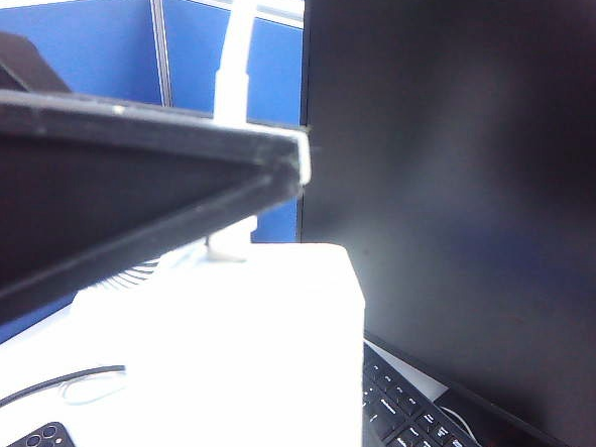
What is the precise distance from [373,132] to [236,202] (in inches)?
11.59

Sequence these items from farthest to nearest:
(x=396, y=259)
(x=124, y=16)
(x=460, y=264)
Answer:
(x=124, y=16) → (x=396, y=259) → (x=460, y=264)

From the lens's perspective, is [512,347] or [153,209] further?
[512,347]

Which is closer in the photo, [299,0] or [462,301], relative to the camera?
[462,301]

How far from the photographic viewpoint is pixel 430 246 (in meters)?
0.374

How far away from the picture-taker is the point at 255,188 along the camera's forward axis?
0.078 metres

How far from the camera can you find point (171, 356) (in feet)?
0.235

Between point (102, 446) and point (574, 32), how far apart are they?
0.621 metres

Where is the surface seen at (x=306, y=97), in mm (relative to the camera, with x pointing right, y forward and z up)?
(7, 383, 105)

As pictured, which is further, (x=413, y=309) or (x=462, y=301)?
(x=413, y=309)

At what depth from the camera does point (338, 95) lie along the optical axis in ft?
1.185

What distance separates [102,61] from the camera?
0.642 m

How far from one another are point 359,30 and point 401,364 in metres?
0.453

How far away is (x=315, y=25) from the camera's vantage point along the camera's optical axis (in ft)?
1.133

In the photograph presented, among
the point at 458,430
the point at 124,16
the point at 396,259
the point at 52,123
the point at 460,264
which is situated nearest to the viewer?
the point at 52,123

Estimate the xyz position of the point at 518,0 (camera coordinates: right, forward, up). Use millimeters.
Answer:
(123, 254, 124)

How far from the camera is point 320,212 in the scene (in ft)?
1.431

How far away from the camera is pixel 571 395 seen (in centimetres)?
35.5

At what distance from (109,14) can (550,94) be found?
57.1 centimetres

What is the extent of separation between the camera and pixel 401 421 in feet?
1.679

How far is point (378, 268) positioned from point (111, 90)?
18.95 inches

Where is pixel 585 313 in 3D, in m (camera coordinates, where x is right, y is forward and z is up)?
(0.201, 0.316, -0.063)
